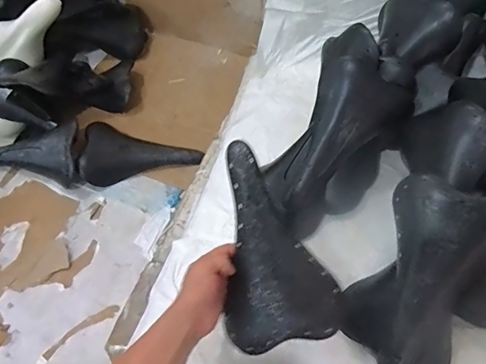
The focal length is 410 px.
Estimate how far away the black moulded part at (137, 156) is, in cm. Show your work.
Endpoints: (85, 130), (199, 164)
True span: about 24.8 cm
Span in pixels = sqrt((199 - 85)^2 + (164 - 130)^2) = 119 px
Depth = focal length * true span / span in pixels = 410 * 24.8 / 119 = 85.4 cm
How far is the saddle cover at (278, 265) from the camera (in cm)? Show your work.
Endpoints: (247, 145), (243, 352)
True span: about 25.9 cm
Span in pixels = sqrt((247 - 243)^2 + (352 - 145)^2) = 207 px
Depth = focal length * true span / span in pixels = 410 * 25.9 / 207 = 51.3 cm
